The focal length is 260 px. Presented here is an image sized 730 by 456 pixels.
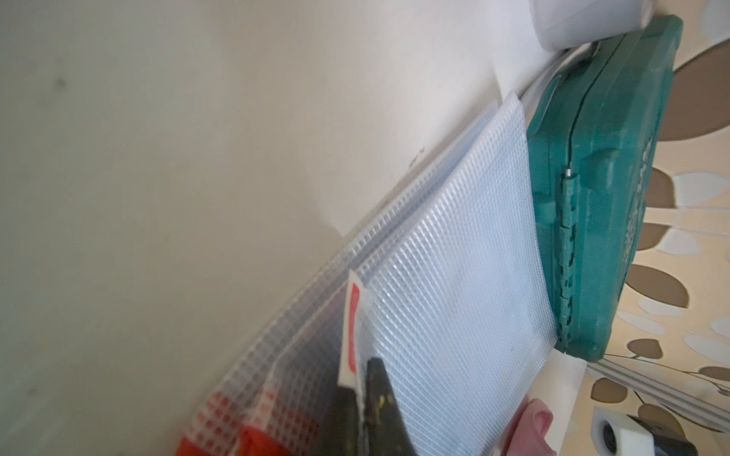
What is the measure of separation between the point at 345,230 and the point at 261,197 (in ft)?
0.10

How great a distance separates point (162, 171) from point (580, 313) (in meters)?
0.29

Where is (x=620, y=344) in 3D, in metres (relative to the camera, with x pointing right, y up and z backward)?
(0.608, -0.260, -0.601)

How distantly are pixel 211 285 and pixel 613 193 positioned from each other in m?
0.21

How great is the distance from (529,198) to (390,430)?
158mm

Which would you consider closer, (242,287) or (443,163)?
(242,287)

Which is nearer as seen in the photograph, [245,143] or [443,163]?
[245,143]

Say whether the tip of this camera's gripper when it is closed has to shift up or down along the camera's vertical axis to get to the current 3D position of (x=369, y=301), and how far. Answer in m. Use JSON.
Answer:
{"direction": "up", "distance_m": 0.025}

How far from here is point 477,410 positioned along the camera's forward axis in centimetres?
17.8

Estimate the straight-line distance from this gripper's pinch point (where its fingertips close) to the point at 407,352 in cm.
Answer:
2.5

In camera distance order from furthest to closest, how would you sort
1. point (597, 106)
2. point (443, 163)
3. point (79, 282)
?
point (597, 106) → point (443, 163) → point (79, 282)

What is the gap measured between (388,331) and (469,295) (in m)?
0.06

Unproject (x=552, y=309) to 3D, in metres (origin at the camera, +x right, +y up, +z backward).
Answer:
(0.175, -0.072, -0.236)

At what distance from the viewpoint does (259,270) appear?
2.80 inches

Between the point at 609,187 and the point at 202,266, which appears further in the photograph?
the point at 609,187

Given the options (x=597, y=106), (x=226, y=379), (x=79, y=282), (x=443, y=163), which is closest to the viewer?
(x=79, y=282)

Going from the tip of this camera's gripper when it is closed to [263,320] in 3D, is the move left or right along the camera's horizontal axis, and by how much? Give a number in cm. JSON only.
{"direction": "left", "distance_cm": 3.0}

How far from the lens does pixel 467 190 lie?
11.2 centimetres

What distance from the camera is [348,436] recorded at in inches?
2.44

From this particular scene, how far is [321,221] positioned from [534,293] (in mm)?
207

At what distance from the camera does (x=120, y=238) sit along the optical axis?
5.1 cm

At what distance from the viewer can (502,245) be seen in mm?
153

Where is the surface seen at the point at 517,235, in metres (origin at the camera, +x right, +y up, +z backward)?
(0.100, -0.006, -0.165)

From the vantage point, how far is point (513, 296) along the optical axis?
0.18 m

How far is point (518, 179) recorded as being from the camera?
14.8 centimetres

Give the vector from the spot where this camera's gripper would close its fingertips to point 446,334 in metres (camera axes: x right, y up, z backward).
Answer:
(0.041, 0.001, -0.031)

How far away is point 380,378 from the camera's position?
81 millimetres
